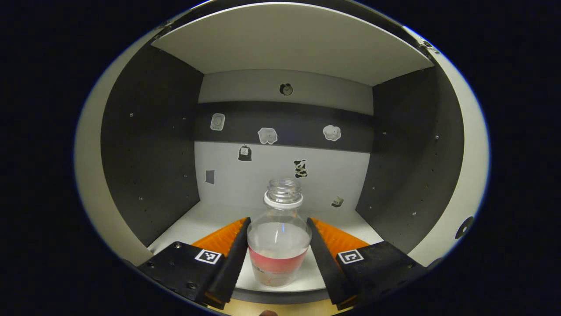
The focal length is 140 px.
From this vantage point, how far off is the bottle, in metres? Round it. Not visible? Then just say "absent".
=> 0.10 m
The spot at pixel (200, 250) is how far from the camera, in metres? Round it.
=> 0.07 m
